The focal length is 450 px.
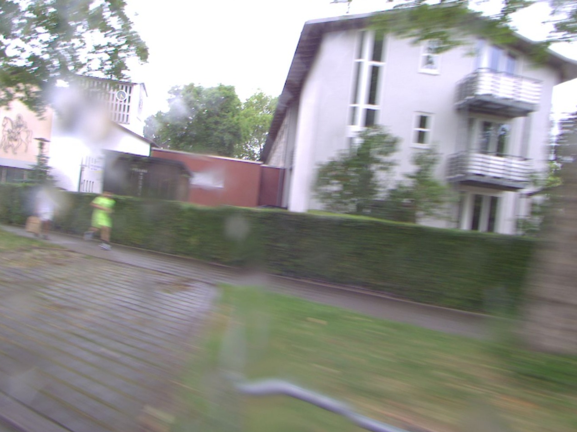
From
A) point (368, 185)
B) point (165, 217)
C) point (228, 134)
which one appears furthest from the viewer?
point (228, 134)

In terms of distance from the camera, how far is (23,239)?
11862 mm

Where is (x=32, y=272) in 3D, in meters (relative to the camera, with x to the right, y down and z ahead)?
(-4.60, 0.98, 8.05)

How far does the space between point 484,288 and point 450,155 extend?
10.8 m

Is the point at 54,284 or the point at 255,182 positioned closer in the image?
the point at 54,284

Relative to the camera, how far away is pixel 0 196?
17615mm

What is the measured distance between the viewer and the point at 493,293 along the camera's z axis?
8.10 metres

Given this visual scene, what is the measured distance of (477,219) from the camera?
2225 centimetres

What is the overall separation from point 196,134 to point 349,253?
42480mm

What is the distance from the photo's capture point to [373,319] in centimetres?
668

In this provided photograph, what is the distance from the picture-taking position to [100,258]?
34.7 ft

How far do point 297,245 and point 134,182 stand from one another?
900cm

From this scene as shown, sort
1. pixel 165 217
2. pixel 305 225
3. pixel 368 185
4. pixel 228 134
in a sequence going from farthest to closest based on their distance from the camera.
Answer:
pixel 228 134
pixel 368 185
pixel 165 217
pixel 305 225

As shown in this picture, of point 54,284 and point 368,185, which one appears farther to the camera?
point 368,185

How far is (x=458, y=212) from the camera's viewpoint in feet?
59.2

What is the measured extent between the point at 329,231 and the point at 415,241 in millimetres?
1872

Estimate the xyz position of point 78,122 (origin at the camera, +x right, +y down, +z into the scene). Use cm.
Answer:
(-2555, -1092, 5515)

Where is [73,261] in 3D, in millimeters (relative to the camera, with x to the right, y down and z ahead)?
(-4724, 963, 9859)

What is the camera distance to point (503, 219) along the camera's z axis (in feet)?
59.8

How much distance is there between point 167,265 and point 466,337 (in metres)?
6.91

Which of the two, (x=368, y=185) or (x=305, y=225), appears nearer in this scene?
(x=305, y=225)

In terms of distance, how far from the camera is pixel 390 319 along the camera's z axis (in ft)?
22.5

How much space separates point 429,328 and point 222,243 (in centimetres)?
626
